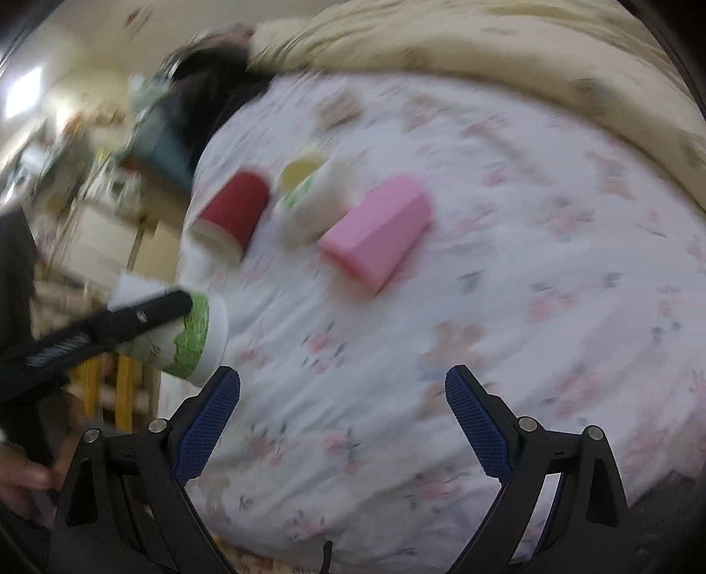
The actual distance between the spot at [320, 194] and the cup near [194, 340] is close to 7 inches.
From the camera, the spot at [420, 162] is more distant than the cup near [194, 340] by 5 inches.
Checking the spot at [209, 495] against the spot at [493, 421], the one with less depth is the spot at [493, 421].
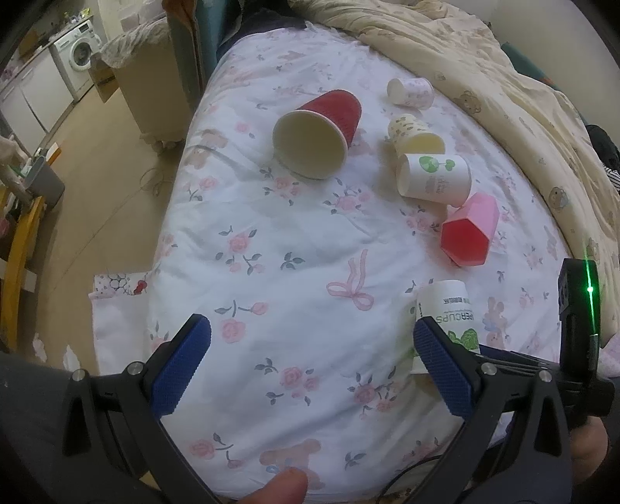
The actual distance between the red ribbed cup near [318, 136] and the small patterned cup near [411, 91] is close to 10 inches.
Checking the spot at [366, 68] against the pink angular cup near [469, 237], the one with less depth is the pink angular cup near [469, 237].
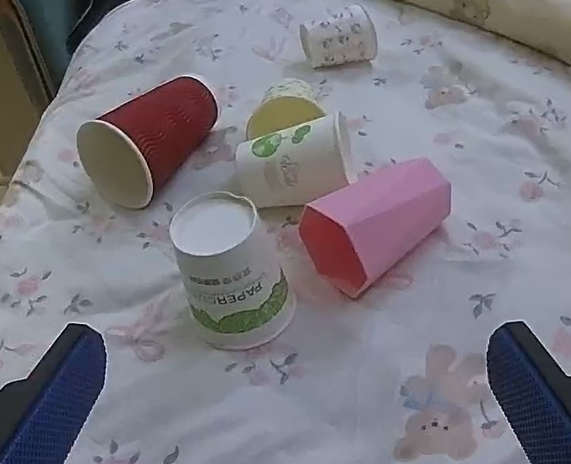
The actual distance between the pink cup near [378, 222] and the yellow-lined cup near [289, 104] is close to 5 inches.
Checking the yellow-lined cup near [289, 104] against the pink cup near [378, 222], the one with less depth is the pink cup.
